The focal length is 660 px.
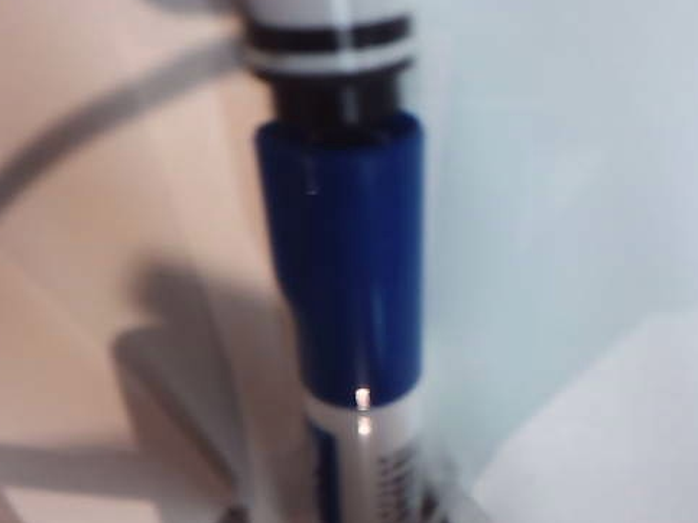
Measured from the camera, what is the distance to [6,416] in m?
0.112

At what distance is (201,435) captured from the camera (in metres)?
0.107

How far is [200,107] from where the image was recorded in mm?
77

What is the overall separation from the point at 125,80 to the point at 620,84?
2.15 inches

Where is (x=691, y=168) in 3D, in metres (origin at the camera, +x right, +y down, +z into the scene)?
(0.038, -0.010, 0.070)

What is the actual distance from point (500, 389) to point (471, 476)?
0.72 inches

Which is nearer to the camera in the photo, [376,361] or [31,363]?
[376,361]

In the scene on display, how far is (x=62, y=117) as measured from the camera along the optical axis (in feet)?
0.266

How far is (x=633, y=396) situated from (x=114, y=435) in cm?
8.0

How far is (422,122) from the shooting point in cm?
7.3

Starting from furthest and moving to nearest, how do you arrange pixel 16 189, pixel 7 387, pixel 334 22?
pixel 7 387 → pixel 16 189 → pixel 334 22

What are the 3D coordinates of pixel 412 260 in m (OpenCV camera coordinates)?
(0.007, 0.000, 0.076)

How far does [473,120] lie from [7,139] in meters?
0.057

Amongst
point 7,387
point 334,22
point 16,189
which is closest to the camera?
point 334,22

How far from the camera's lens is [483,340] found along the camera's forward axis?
0.285ft

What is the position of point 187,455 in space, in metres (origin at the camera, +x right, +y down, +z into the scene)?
(-0.026, 0.032, 0.110)

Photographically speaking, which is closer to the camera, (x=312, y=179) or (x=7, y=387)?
(x=312, y=179)

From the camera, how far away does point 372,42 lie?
0.219ft

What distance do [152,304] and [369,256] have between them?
3.7 cm

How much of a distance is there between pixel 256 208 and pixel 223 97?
1.4 centimetres

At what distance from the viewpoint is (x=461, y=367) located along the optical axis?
9.0 centimetres

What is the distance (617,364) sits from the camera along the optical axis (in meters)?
0.085
